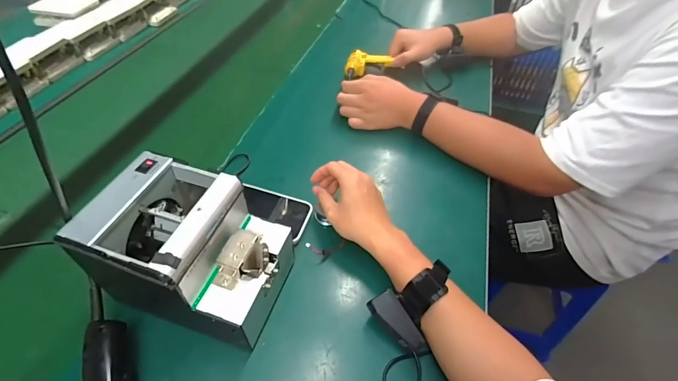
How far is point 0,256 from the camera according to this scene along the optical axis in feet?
1.577

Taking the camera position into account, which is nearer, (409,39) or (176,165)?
(176,165)

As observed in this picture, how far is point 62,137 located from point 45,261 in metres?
0.445

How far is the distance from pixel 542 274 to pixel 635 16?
0.475 metres

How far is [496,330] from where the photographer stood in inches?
14.60

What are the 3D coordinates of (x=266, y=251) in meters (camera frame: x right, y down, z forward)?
(-0.080, 0.067, 0.384)

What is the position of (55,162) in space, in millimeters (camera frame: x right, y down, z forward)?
(-605, -60, 740)

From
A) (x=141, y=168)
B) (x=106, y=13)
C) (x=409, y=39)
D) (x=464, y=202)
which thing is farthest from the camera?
(x=106, y=13)

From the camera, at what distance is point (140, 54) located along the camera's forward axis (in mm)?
878

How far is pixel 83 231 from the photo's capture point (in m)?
0.320

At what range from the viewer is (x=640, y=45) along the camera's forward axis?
47.3 centimetres

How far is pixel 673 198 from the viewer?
59.5 centimetres

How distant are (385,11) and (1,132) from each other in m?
1.020

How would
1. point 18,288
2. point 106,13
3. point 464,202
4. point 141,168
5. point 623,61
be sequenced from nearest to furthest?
point 141,168
point 18,288
point 623,61
point 464,202
point 106,13

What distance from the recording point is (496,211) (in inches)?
28.89

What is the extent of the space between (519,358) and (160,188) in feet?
1.372

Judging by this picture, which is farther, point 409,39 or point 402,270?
point 409,39

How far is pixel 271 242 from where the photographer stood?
1.310 ft

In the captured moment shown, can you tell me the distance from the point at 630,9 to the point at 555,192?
296 mm

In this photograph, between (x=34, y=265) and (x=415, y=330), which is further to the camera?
(x=34, y=265)

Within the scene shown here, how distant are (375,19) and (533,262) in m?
0.745

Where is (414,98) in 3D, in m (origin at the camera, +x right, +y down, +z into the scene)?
(0.136, -0.166, 0.624)

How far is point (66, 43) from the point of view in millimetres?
765
